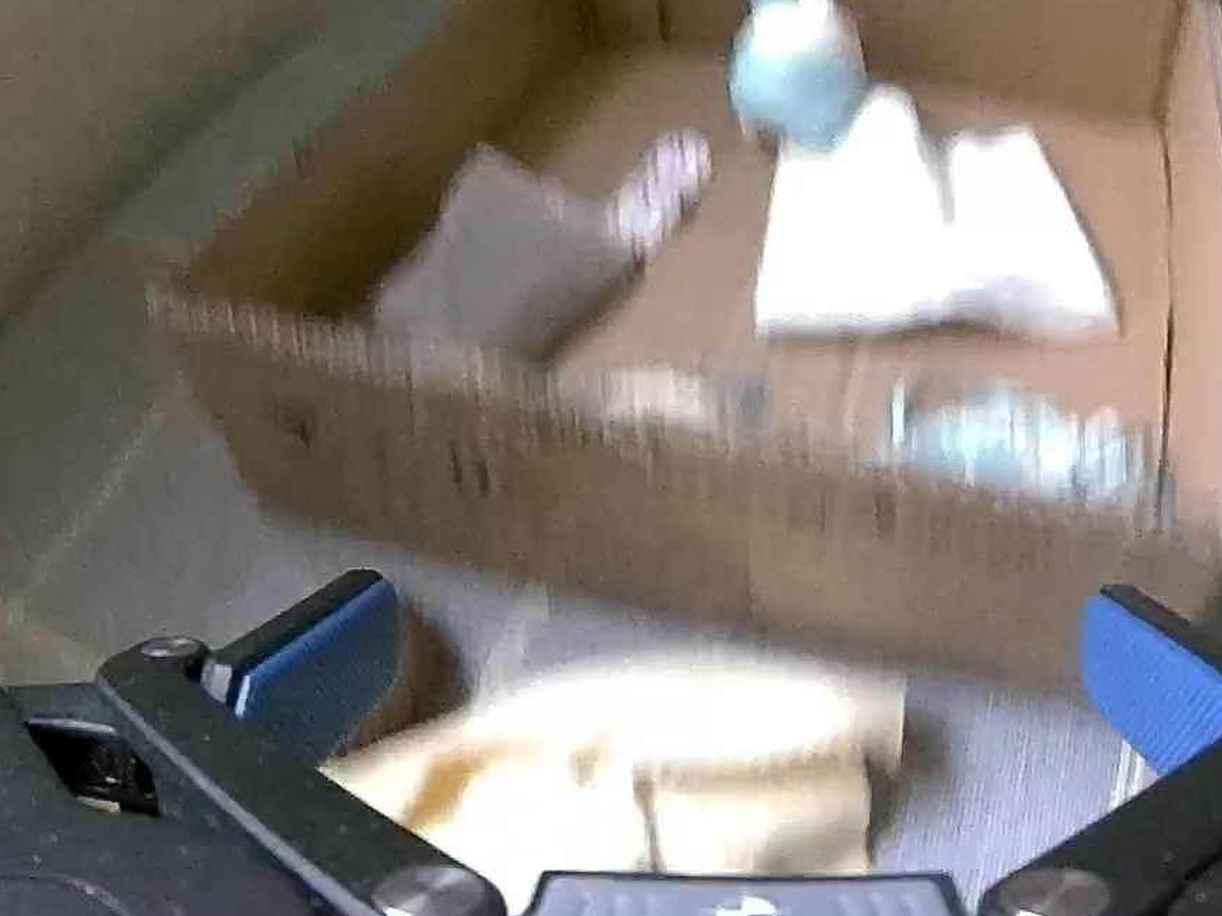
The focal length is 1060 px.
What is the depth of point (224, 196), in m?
0.387
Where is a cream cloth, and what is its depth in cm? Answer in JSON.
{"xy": [713, 763], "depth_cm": 21.0}
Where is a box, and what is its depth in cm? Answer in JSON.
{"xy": [468, 455], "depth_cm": 23.0}
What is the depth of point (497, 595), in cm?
26.5
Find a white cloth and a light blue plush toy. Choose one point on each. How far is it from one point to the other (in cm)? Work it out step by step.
White cloth: at (888, 231), depth ~ 31.3 cm
Light blue plush toy: at (800, 76), depth ~ 35.6 cm
Difference across the image ~ 6.3 cm
Depth difference = 35.6 - 31.3 = 4.3 cm
Straight-line distance = sqrt(difference across the image**2 + depth difference**2) = sqrt(6.3**2 + 4.3**2) = 7.6 cm
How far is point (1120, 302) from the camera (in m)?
0.311
